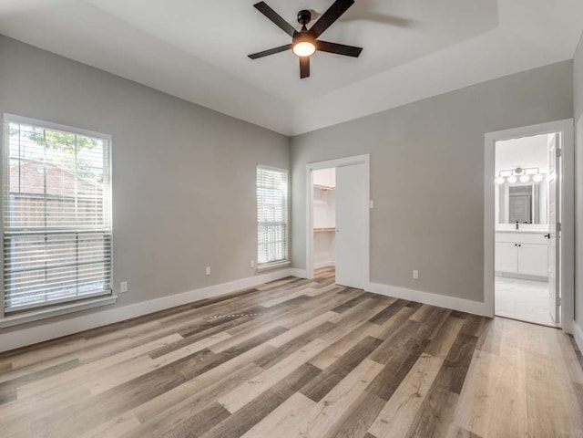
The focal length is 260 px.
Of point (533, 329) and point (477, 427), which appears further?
point (533, 329)

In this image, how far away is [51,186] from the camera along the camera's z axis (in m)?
2.57

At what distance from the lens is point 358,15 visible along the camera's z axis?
237 centimetres

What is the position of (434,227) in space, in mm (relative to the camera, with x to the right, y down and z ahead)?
(1948, 118, 3504)

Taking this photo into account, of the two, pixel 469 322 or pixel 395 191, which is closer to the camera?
pixel 469 322

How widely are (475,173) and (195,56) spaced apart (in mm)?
3656

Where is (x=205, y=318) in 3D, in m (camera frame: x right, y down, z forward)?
(-1.03, 1.19, 3.08)

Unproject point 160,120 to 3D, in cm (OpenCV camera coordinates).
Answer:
(-171, -128, 336)

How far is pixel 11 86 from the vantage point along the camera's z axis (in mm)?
2363

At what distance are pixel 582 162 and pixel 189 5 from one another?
3793 millimetres

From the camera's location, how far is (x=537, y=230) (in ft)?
16.1

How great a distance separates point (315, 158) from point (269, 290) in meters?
2.54

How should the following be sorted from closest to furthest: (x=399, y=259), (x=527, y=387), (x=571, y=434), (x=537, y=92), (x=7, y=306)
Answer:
(x=571, y=434), (x=527, y=387), (x=7, y=306), (x=537, y=92), (x=399, y=259)

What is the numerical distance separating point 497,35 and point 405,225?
2311 mm

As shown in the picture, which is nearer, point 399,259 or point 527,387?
point 527,387

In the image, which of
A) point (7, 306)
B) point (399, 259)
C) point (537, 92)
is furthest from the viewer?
point (399, 259)

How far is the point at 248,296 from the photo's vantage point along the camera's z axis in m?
3.92

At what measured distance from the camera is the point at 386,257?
3.96 meters

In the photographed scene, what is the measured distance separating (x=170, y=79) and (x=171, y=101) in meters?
0.33

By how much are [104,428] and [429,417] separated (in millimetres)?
1917

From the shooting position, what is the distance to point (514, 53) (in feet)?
8.96

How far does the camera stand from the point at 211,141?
3.93 metres

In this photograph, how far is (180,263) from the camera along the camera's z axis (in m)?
3.56
